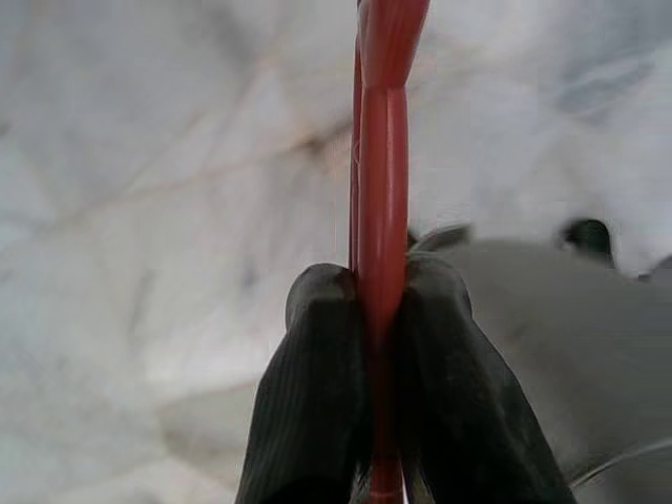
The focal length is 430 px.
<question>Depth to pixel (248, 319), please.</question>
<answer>63 cm.</answer>
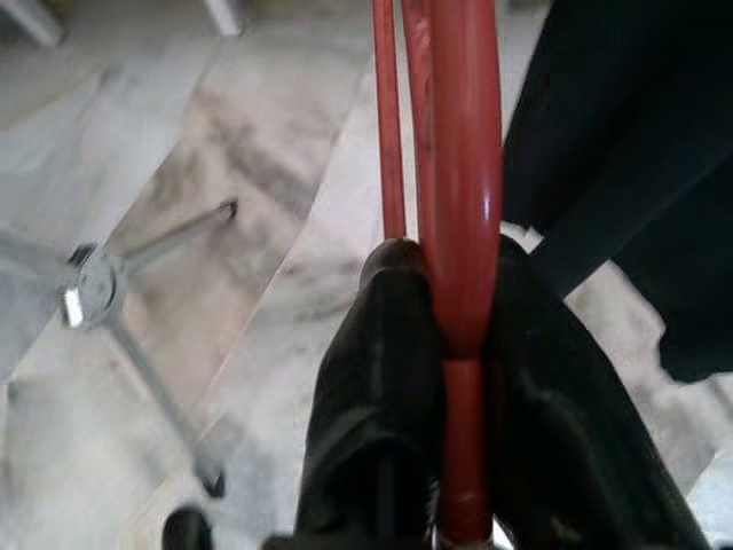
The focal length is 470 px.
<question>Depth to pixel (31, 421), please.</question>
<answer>74 cm.</answer>
